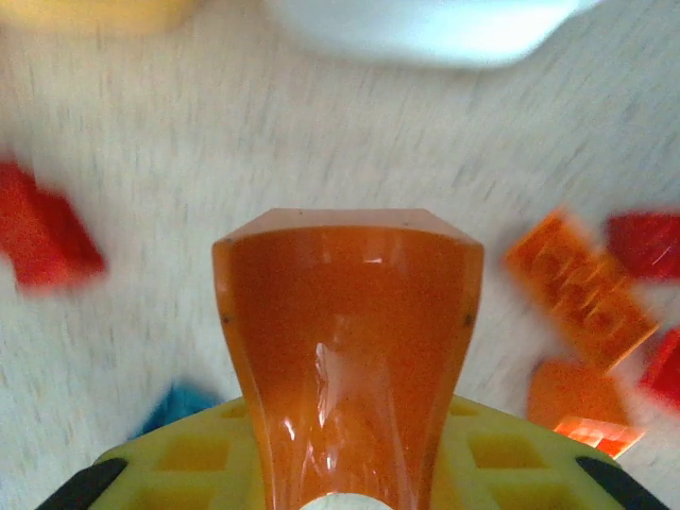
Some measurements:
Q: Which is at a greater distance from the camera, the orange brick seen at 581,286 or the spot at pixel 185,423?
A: The orange brick seen at 581,286
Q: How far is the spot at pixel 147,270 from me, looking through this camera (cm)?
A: 20.0 cm
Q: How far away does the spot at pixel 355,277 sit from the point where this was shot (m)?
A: 0.068 m
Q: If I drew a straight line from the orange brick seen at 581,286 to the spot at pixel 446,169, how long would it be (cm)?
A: 7.8 cm
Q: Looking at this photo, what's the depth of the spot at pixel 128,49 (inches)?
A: 8.1 in
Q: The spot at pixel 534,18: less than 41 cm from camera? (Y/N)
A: Y
